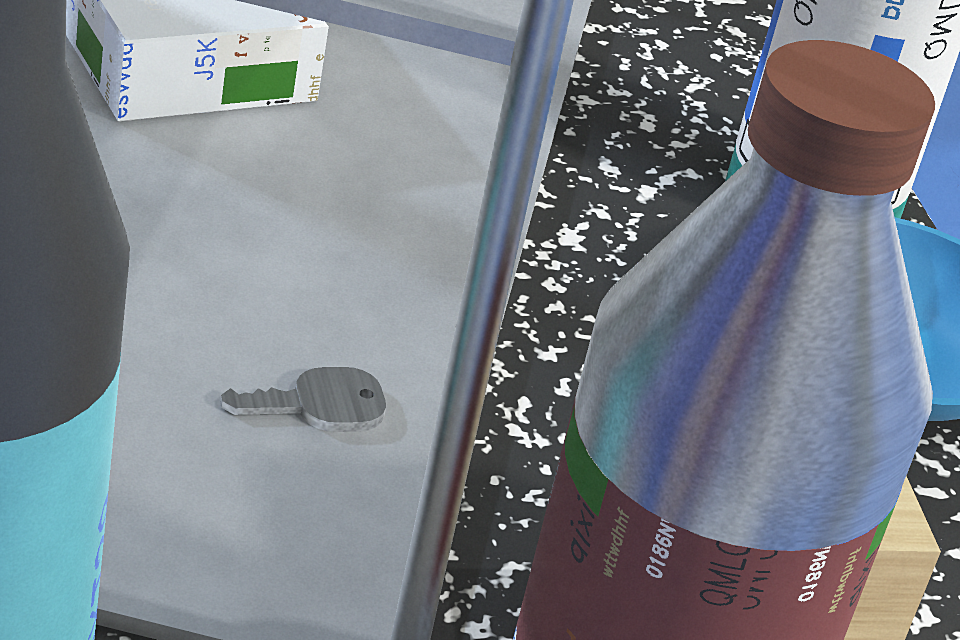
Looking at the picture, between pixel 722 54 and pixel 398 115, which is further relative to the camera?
pixel 722 54

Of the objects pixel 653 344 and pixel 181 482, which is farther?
pixel 181 482

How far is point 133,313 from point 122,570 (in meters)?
0.10

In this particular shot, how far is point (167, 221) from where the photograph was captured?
0.64 m

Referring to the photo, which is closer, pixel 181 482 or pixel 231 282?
pixel 181 482

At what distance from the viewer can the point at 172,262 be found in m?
0.62

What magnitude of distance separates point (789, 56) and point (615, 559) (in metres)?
0.10

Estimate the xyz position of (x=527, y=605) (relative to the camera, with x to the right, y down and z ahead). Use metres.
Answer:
(0.010, 0.059, 0.443)

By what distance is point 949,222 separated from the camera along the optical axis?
2131 millimetres

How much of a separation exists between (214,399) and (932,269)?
237mm

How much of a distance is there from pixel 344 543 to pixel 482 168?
0.19 m

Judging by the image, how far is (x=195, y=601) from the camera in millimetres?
516

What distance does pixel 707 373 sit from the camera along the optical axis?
0.38 metres

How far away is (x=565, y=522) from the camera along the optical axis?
419 millimetres

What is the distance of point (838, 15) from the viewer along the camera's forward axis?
652 mm

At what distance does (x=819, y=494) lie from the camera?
38.6 centimetres

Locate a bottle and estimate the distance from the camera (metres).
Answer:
(751, 384), 0.379 metres

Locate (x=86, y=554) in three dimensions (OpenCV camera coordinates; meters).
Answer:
(-0.077, 0.046, 0.423)
